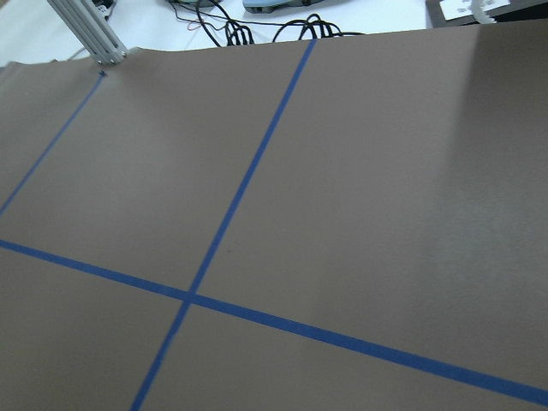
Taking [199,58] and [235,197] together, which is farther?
[199,58]

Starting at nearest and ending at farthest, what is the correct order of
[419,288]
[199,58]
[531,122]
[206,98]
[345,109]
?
[419,288]
[531,122]
[345,109]
[206,98]
[199,58]

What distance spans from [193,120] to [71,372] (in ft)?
1.22

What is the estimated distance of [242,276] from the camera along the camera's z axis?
0.41 m

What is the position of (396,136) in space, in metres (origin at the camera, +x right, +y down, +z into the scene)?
(0.133, -0.074, 0.431)

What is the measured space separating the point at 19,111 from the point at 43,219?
0.38m

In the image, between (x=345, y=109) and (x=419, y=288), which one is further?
(x=345, y=109)

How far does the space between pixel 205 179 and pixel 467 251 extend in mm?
322

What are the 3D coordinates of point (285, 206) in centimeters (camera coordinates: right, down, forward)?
(1.3, 0.3, 44.0)

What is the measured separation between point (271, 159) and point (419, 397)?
30.1 cm

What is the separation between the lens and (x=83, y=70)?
85.3cm

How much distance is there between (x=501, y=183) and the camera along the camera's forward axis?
0.35 m

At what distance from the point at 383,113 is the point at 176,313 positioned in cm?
32.1

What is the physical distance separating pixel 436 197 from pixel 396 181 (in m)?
0.04

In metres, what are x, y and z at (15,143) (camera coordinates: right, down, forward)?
(-0.521, -0.123, 0.795)

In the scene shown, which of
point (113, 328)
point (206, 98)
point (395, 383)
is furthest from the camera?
point (206, 98)

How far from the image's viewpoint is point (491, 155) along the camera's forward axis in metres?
0.37

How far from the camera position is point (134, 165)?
1.968 feet

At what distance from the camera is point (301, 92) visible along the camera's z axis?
53.7 cm

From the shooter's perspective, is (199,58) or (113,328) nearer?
(113,328)

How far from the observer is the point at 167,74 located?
2.347ft

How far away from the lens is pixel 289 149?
486 millimetres

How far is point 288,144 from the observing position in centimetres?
49.1
